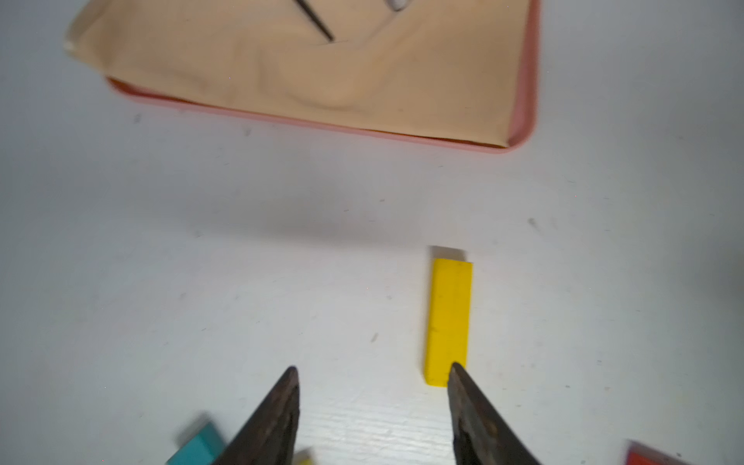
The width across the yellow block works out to 3 centimeters.
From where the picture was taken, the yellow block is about 20 centimeters away.
